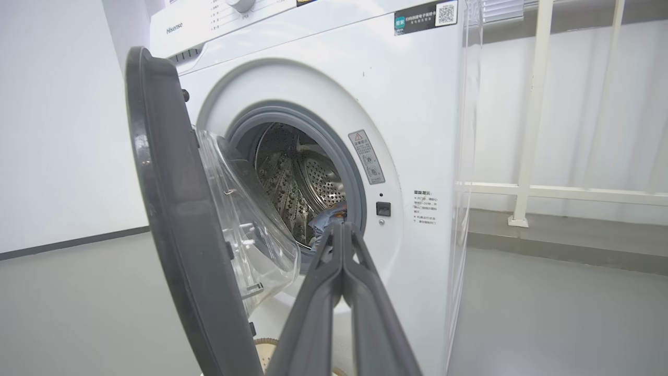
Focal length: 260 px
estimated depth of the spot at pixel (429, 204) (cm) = 31.0
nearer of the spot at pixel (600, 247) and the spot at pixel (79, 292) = spot at pixel (600, 247)
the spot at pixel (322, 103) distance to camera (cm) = 35.9
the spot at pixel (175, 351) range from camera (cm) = 69.9
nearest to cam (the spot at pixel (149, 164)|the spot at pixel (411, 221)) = spot at pixel (149, 164)
